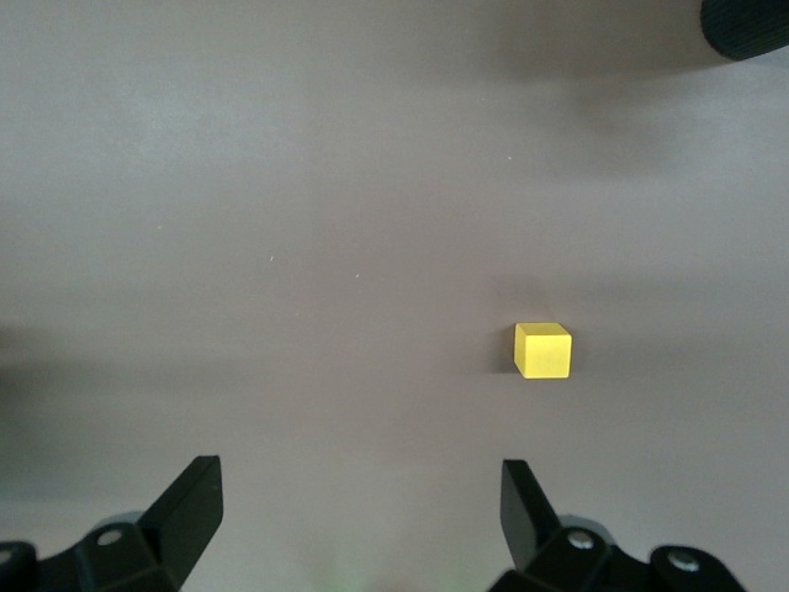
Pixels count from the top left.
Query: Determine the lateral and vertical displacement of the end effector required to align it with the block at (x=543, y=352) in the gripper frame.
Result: Right by 17.0 cm / down by 3.9 cm
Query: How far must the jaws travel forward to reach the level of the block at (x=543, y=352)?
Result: 34.5 cm
